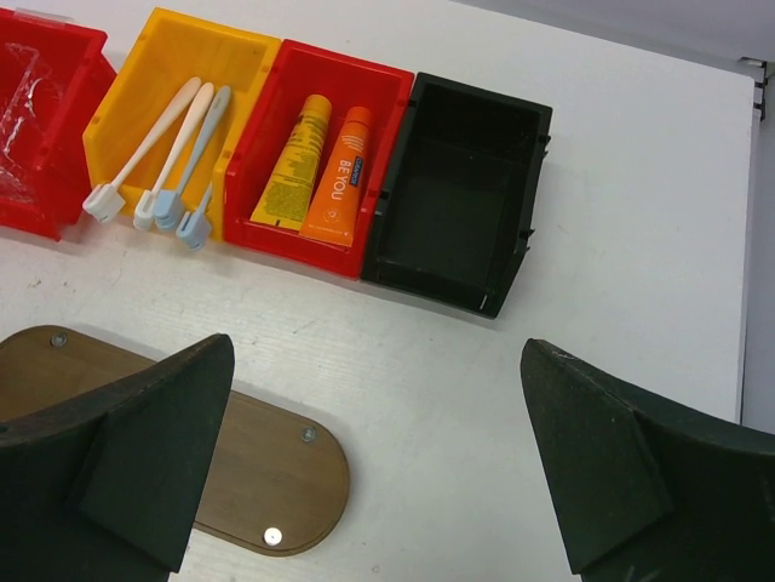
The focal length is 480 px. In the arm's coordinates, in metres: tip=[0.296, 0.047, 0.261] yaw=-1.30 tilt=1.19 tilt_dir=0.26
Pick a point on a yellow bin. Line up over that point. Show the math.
Yellow bin: at (178, 47)
Spot straight below the gripper: (371, 410)
Gap right in the image ≈ -0.182 m
Gap up in the image ≈ 0.319 m
Image right, in the arm's axes = (cos(yaw), sin(yaw)) = (cos(-1.30), sin(-1.30)) = (0.267, -0.964)
Image up, in the arm's axes = (-sin(yaw), cos(yaw)) = (0.964, 0.267)
Move = gap right * image right + gap up * image up = -0.182 * (0.267, -0.964) + 0.319 * (0.964, 0.267) = (0.259, 0.261) m
Target = tip + move = (0.296, 0.047) + (0.259, 0.261) = (0.555, 0.308) m
Distance to move = sqrt(0.259^2 + 0.261^2) = 0.368 m
Lined up before the move (within 0.02 m)? 0.368 >= 0.02, so no
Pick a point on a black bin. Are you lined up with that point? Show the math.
Black bin: at (451, 229)
Spot straight below the gripper: (371, 410)
Gap right in the image ≈ 0.073 m
Gap up in the image ≈ 0.166 m
Image right, in the arm's axes = (cos(yaw), sin(yaw)) = (cos(-1.30), sin(-1.30)) = (0.267, -0.964)
Image up, in the arm's axes = (-sin(yaw), cos(yaw)) = (0.964, 0.267)
Move = gap right * image right + gap up * image up = 0.073 * (0.267, -0.964) + 0.166 * (0.964, 0.267) = (0.180, -0.026) m
Target = tip + move = (0.296, 0.047) + (0.180, -0.026) = (0.476, 0.021) m
Distance to move = sqrt(0.180^2 + (-0.026)^2) = 0.182 m
Lined up (within 0.02 m)? 0.182 >= 0.02, so no
